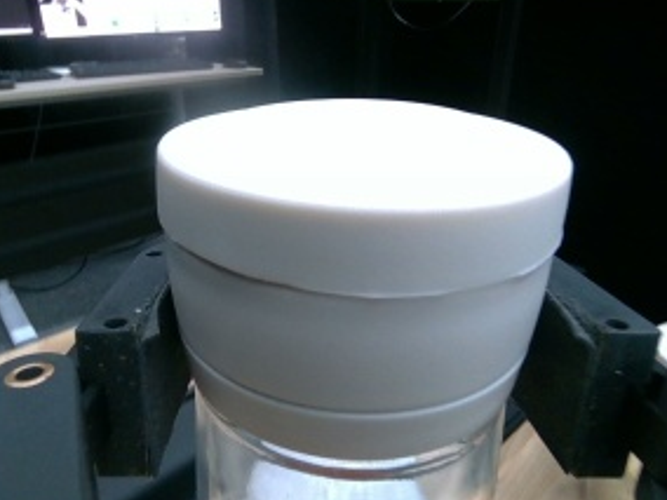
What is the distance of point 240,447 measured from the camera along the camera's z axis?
6.7 centimetres

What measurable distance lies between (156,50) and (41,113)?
1.512 ft

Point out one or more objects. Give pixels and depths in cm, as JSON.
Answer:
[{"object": "monitors", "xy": [125, 3], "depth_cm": 160.0}, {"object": "white-lidded jar", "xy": [362, 318], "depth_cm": 5.5}]

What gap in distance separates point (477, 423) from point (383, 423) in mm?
14

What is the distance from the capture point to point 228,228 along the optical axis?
0.180 feet

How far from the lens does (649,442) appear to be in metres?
0.069

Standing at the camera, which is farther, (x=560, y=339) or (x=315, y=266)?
(x=560, y=339)

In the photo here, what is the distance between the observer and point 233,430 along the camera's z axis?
6.7 cm

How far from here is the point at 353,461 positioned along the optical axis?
0.209 feet

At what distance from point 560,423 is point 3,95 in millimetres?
1488

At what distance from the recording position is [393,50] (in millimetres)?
1569

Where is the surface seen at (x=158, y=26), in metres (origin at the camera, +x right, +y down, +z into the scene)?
(-0.596, -0.761, 1.682)

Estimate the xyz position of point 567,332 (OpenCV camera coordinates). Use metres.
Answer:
(0.033, 0.012, 0.075)

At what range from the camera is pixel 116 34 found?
63.57 inches

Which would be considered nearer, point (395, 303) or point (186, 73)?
point (395, 303)

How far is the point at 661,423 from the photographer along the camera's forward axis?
67mm
